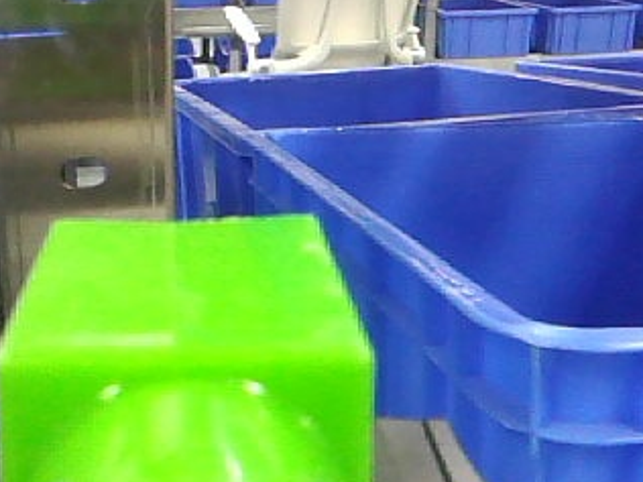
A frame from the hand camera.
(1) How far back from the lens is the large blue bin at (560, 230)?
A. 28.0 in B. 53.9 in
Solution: A
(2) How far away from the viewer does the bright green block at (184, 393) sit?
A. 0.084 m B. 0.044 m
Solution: A
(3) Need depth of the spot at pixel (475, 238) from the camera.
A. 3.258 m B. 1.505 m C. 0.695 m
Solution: C
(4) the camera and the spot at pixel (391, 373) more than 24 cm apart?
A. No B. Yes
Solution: B
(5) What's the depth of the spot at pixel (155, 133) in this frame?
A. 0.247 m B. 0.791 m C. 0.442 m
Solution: A
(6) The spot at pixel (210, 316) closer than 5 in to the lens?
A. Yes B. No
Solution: A
